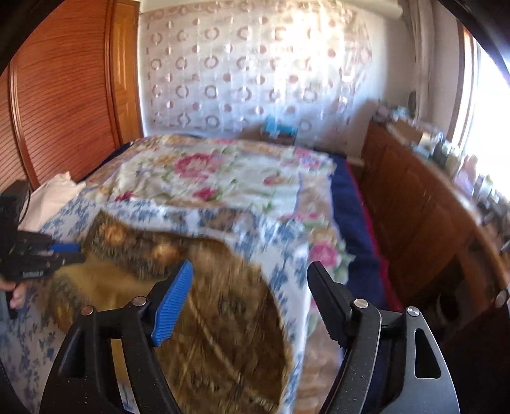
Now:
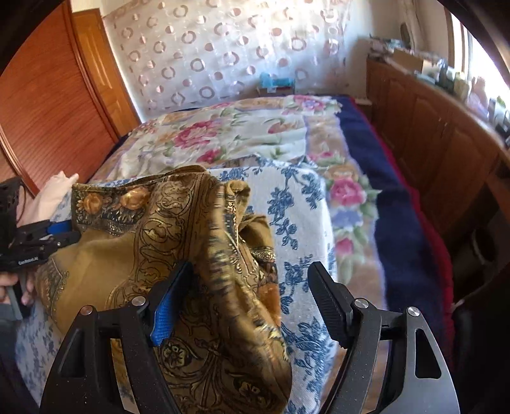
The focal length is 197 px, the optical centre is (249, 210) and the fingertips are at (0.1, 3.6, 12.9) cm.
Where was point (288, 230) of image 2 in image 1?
[281, 301]
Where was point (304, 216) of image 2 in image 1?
[294, 293]
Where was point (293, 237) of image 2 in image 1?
[284, 307]
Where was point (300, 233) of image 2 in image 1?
[289, 305]
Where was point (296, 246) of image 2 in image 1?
[285, 313]
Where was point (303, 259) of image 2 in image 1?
[290, 321]
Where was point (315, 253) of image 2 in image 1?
[297, 320]
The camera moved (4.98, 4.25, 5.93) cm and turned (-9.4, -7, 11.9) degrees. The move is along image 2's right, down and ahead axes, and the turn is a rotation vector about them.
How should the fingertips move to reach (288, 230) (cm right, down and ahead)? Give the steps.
In image 1: (281, 301)
Lens distortion: too large to triangulate
Estimated depth ≈ 15.6 cm
Right of the camera = (x − centre x) × depth ÷ focal length = (288 − 249) × 15.6 ÷ 197 = 3.1 cm
Down from the camera = (y − centre y) × depth ÷ focal length = (230 − 210) × 15.6 ÷ 197 = 1.6 cm
Offset = (right, down, depth) − fingertips = (3.1, 1.6, 15.6) − (0.1, 3.6, 12.9) = (3.0, -2.0, 2.7) cm
Is that point where the fingertips would close? no
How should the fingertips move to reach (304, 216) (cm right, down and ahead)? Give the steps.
In image 1: (294, 293)
Lens distortion: too large to triangulate
Estimated depth ≈ 16.1 cm
Right of the camera = (x − centre x) × depth ÷ focal length = (304 − 249) × 16.1 ÷ 197 = 4.5 cm
Down from the camera = (y − centre y) × depth ÷ focal length = (216 − 210) × 16.1 ÷ 197 = 0.5 cm
Offset = (right, down, depth) − fingertips = (4.5, 0.5, 16.1) − (0.1, 3.6, 12.9) = (4.4, -3.1, 3.2) cm
Is that point where the fingertips would close? no
